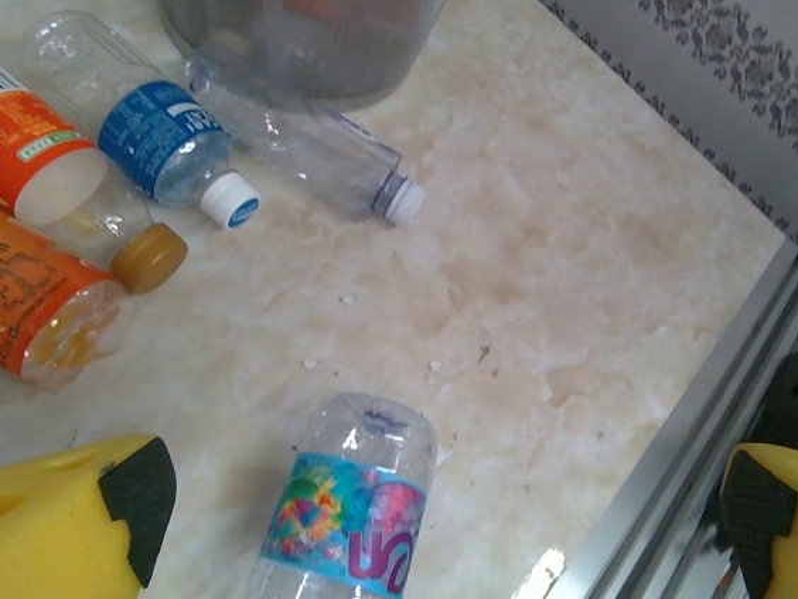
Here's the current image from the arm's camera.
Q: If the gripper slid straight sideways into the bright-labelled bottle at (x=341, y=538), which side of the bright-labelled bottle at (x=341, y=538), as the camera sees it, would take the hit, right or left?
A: Right.
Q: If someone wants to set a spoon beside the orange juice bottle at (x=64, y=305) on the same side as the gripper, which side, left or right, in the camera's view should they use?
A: Right.
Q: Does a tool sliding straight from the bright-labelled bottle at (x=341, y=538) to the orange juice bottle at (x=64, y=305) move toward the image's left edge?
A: Yes.
